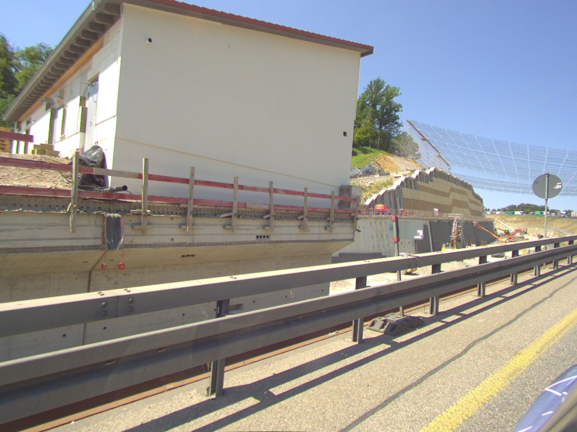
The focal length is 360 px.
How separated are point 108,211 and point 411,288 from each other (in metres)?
33.8

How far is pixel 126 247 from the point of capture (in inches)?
336

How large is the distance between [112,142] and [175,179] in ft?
5.79

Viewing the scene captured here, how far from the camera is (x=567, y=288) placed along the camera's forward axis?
308 inches

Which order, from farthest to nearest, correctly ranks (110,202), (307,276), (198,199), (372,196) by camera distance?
1. (372,196)
2. (307,276)
3. (198,199)
4. (110,202)

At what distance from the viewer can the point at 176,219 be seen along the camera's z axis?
373 inches

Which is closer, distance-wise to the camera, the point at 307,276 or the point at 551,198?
the point at 551,198

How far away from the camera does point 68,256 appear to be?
7856 mm

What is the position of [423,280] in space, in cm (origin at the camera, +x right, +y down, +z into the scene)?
(1548, 718, 4225)

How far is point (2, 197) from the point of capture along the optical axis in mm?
6781

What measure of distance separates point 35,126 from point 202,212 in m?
12.6

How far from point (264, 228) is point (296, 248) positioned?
7.39ft

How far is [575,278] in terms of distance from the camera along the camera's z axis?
9073mm

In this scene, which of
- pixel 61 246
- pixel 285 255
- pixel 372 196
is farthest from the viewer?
pixel 372 196

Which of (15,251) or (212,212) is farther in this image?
(212,212)

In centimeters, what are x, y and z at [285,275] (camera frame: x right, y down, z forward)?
(-15, 225, 1401)

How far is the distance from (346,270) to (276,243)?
4098 cm

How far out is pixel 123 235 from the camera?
324 inches

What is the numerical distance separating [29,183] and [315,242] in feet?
29.9

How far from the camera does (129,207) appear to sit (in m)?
8.59

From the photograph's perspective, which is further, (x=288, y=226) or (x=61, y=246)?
(x=288, y=226)

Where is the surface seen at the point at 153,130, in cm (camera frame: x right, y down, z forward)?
(-364, -221, 946)

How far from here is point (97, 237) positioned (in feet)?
26.4
